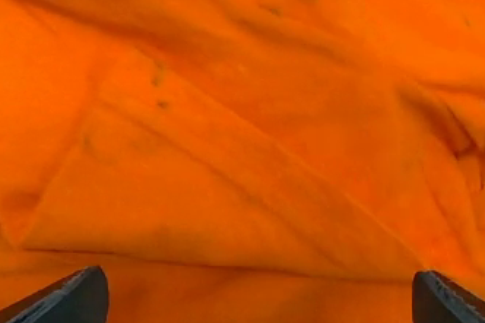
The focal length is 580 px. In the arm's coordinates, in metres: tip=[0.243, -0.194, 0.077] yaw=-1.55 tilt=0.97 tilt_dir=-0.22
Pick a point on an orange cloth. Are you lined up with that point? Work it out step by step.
Orange cloth: pixel (265, 86)
Going straight down, the gripper lands at: (221, 270)
Gap right in the picture ~ 0.010 m
Gap up in the picture ~ 0.060 m
Picture right, in the arm's axes = (cos(yaw), sin(yaw)) = (cos(-1.55), sin(-1.55)) = (0.021, -1.000)
Picture up, in the arm's axes = (-sin(yaw), cos(yaw)) = (1.000, 0.021)
Move = gap right * picture right + gap up * picture up = 0.010 * (0.021, -1.000) + 0.060 * (1.000, 0.021) = (0.060, -0.009) m
Target = tip + move = (0.243, -0.194) + (0.060, -0.009) = (0.303, -0.203) m
Length of the move = sqrt(0.060**2 + (-0.009)**2) = 0.061 m
Lined up (within 0.02 m)? 0.061 >= 0.02, so no
